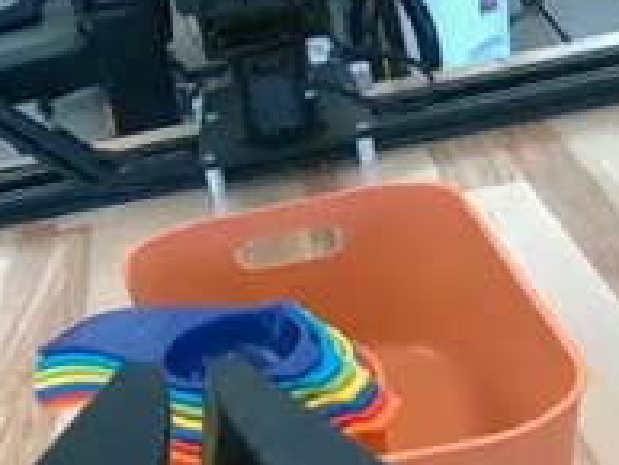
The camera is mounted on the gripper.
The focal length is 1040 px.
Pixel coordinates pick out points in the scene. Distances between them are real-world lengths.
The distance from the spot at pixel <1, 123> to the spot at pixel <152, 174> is 12.1 cm.
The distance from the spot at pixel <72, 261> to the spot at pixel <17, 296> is 5.2 cm.
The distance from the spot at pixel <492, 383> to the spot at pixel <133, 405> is 34.8 cm.
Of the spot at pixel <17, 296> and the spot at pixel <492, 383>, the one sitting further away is the spot at pixel <17, 296>.
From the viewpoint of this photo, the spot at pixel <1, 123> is 75.9 cm away.
